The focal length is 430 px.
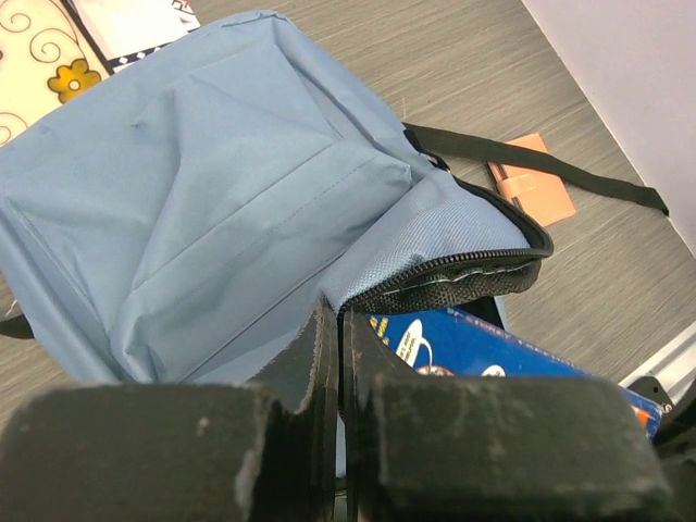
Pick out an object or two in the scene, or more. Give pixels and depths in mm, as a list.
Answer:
- small orange notebook (533, 189): 473 mm

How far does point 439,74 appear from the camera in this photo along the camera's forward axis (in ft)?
1.665

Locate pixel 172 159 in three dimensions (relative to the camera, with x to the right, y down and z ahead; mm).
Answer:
(-137, -81, 330)

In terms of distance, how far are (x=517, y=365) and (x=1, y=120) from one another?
0.480 metres

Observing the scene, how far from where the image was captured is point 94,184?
0.309 meters

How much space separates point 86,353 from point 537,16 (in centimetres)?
64.1

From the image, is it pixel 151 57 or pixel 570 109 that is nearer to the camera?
pixel 151 57

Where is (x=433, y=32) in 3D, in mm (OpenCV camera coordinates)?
(103, -284, 520)

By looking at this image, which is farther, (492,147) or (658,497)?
(492,147)

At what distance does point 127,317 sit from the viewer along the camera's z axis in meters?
0.307

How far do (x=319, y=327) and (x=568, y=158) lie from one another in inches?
20.03

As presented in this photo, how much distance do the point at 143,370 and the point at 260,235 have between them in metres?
0.128

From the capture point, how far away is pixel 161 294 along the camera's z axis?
315 millimetres

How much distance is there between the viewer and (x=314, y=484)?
0.063 meters

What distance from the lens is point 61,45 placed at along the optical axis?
41.1 cm

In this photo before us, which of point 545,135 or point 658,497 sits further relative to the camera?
point 545,135

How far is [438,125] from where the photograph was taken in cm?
49.1

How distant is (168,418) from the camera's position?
0.105 ft
